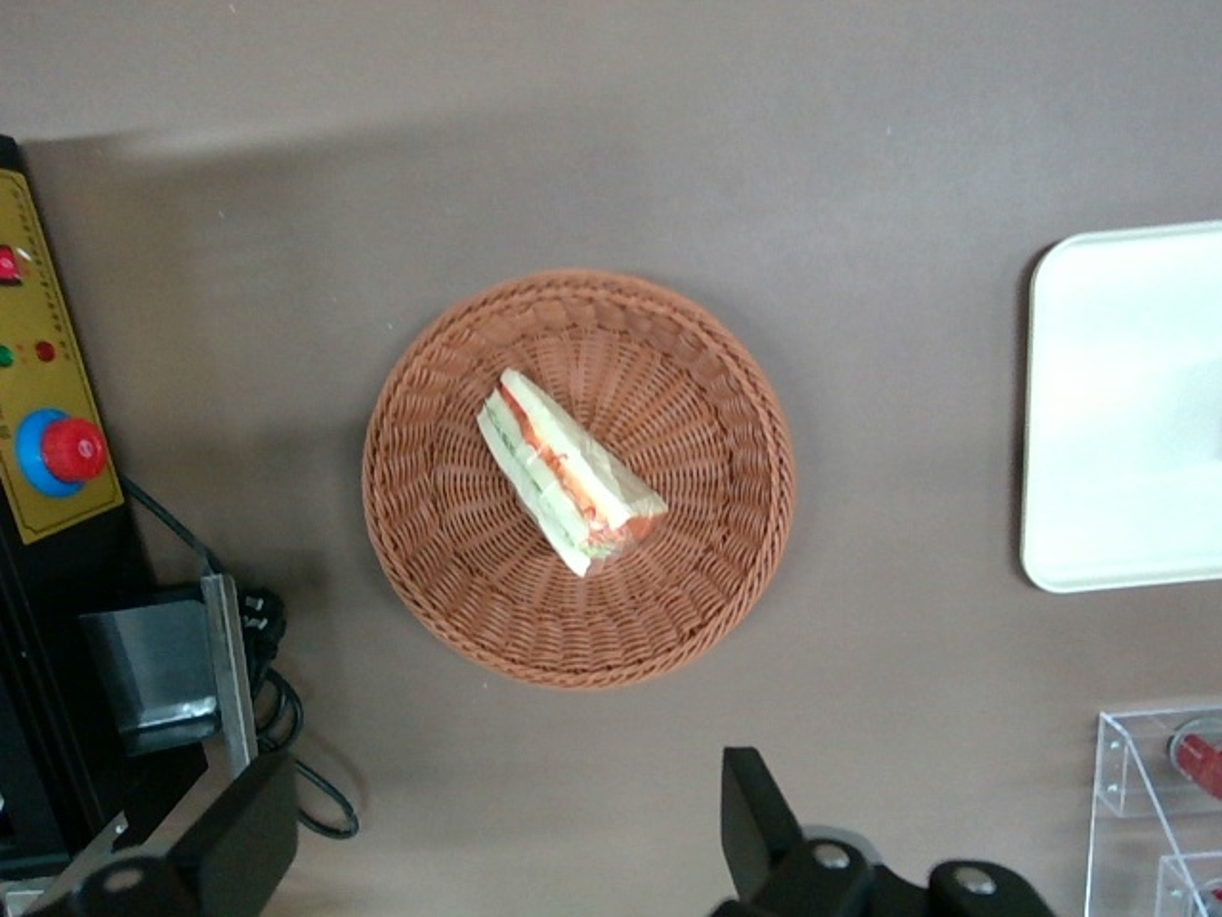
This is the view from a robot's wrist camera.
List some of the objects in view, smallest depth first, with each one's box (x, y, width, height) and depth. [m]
wrapped sandwich: [477, 369, 191, 208], 0.446 m
black yellow control box: [0, 168, 122, 376], 0.479 m
brown wicker basket: [363, 271, 431, 417], 0.525 m
white tray: [1022, 222, 200, 370], 0.548 m
clear acrylic rack: [1086, 707, 136, 210], 0.627 m

